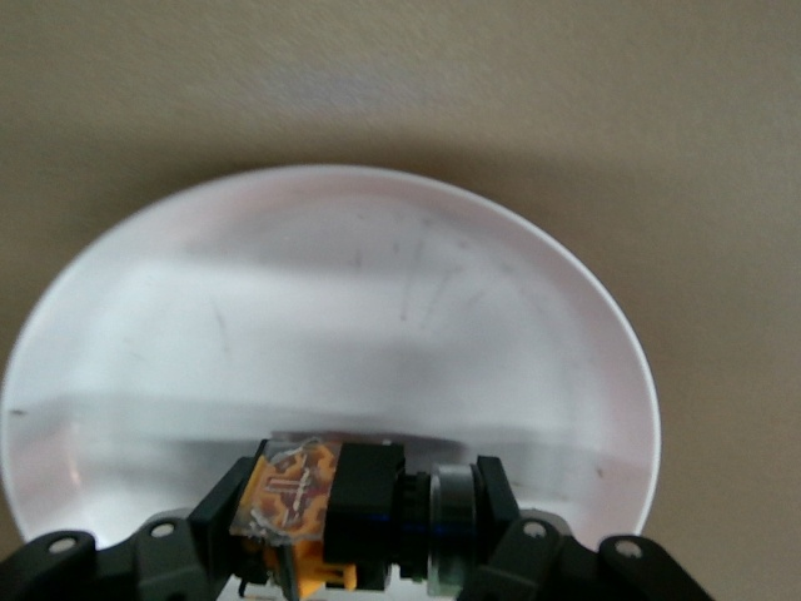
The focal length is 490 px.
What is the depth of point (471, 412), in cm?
14.7
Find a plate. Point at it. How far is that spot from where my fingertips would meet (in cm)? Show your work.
Where the fingertips would meet: at (372, 479), depth ≈ 16.4 cm
Plate: at (366, 303), depth ≈ 13.4 cm
Ahead = object depth - fingertip depth = 13.4 - 16.4 = -3.0 cm
Right of the fingertips ≈ 0.0 cm
Down from the fingertips ≈ -6.0 cm
Total distance = √(ahead² + right² + down²) = √((-3.0)² + 0.0² + (-6.0)²) = 6.7 cm
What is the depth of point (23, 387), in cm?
12.3
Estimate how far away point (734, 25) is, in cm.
11.9
